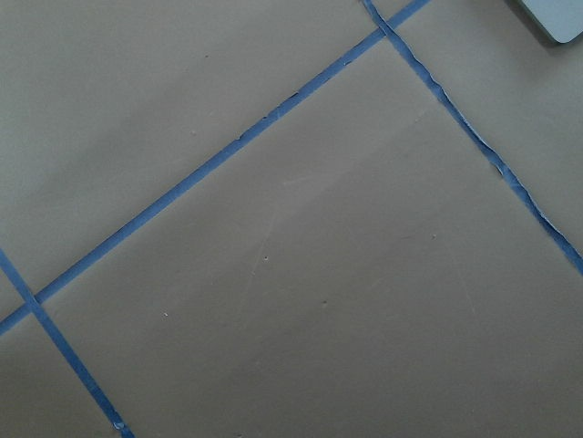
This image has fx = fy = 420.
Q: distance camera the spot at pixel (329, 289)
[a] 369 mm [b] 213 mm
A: [a] 369 mm
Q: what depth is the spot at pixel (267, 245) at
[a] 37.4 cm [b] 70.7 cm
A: [a] 37.4 cm
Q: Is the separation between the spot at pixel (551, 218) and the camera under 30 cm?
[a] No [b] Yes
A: [a] No
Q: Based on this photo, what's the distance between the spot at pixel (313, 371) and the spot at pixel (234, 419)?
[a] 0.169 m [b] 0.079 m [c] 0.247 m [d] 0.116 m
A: [b] 0.079 m
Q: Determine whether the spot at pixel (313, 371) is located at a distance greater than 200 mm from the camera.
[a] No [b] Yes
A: [b] Yes
